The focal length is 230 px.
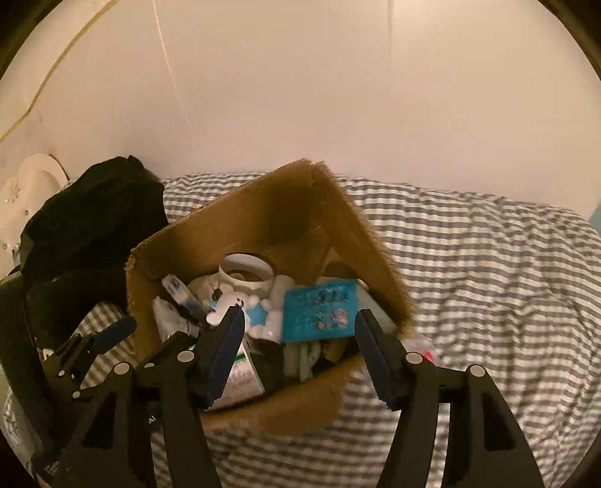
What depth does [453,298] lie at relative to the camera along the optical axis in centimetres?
27.7

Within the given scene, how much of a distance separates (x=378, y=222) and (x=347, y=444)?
0.324 metres

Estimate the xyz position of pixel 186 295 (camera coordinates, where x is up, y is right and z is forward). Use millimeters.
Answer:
(-54, -138, 266)

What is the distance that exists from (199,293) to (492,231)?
0.470 meters

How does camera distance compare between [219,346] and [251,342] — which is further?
[251,342]

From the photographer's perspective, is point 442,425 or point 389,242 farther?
point 389,242

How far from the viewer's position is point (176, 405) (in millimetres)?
50

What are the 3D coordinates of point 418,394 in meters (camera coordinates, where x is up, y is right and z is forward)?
(-0.044, 0.038, 0.054)

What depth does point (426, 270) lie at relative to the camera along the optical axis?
308 millimetres

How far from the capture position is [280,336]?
9.84 inches

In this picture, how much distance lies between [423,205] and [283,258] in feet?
0.816

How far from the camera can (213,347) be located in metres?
0.081

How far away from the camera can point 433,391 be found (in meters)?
0.054

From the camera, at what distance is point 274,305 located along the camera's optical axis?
273 millimetres

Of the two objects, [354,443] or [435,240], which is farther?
[435,240]

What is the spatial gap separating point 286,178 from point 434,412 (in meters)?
0.275

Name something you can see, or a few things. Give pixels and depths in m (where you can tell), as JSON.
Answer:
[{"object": "black garment", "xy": [94, 225]}, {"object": "open cardboard box", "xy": [263, 210], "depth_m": 0.298}, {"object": "white mug", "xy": [246, 276]}, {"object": "grey checked bedsheet", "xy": [470, 282], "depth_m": 0.277}, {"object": "blue packet", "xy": [319, 312]}]

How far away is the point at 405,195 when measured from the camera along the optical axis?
353 millimetres
